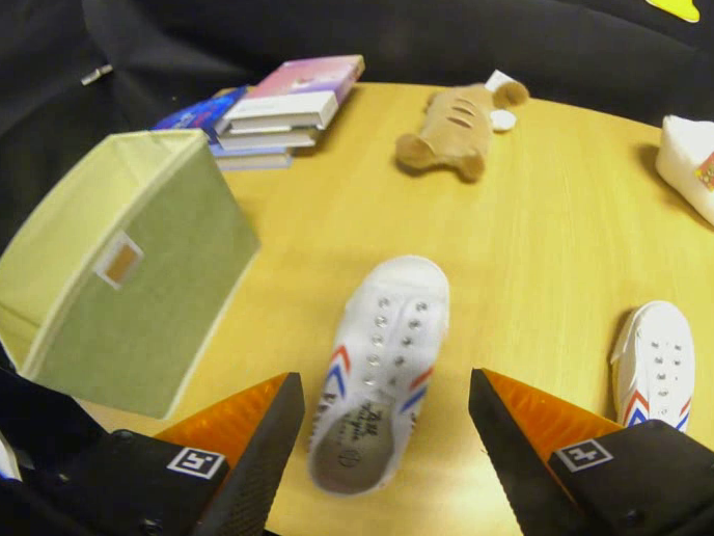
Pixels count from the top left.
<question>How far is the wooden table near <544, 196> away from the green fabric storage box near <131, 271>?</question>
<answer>0.442 m</answer>
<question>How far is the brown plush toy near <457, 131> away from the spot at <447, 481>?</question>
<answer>0.426 m</answer>
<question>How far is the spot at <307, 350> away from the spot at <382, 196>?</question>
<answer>0.227 m</answer>
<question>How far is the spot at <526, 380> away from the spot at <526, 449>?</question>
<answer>0.196 m</answer>
